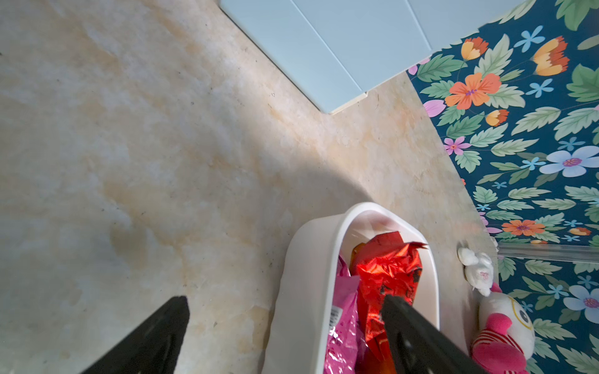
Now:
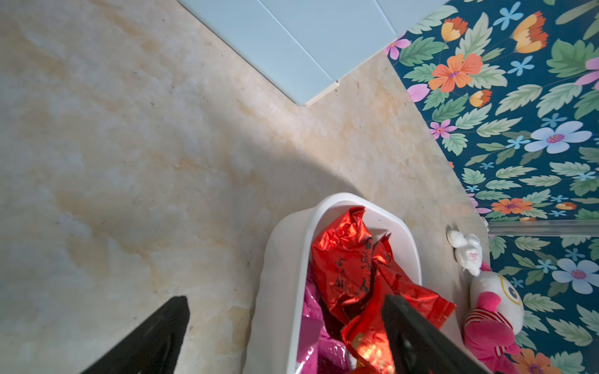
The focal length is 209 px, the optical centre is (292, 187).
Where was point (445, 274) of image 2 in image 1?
[454, 292]
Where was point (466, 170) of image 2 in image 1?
[478, 188]
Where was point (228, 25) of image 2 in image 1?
[265, 33]
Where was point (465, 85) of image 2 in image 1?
[482, 103]
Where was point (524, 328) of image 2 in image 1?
[534, 355]
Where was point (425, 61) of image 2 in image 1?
[443, 78]
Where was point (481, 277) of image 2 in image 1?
[491, 298]
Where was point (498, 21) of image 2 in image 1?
[519, 43]
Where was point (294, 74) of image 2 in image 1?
[323, 83]
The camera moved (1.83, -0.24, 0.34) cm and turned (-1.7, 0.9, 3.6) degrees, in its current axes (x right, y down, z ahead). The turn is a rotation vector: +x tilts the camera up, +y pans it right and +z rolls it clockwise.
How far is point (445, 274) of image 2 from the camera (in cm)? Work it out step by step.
Match in image 1: (454, 292)
Lens distortion: small, but non-square pixels can throw off triangulation
Depth by eye ≈ 41.3 cm
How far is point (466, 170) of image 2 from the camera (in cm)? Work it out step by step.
Match in image 1: (478, 188)
Lens distortion: small
Corrected for the turn = (478, 188) rotated by (1.7, -0.9, -3.6) degrees = (472, 170)
Disparity in x = 472 - 466 = 6 px, too small to triangulate
Depth by eye ≈ 57.9 cm
